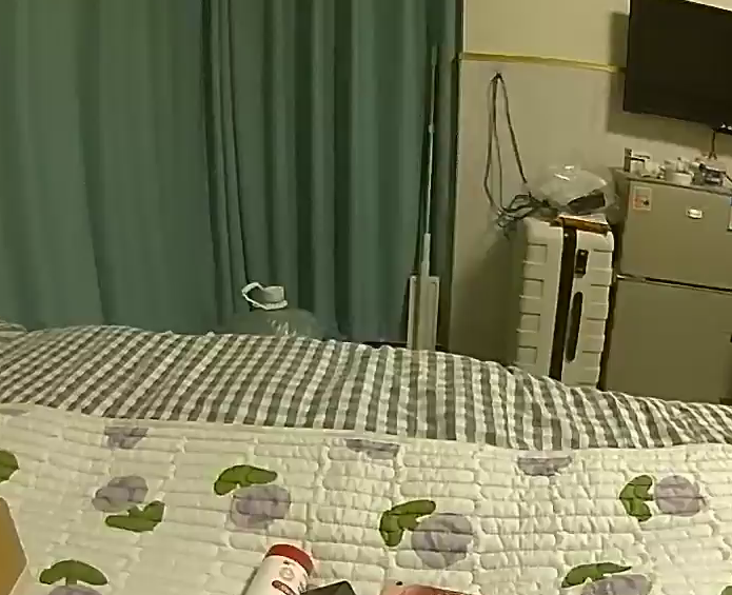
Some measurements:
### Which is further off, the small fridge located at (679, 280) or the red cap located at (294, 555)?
the small fridge

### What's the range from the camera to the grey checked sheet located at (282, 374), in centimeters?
63.2cm

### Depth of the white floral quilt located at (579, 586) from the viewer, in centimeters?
38.6cm

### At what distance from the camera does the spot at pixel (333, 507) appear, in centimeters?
47.0cm

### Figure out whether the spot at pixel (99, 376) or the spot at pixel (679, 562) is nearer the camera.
the spot at pixel (679, 562)

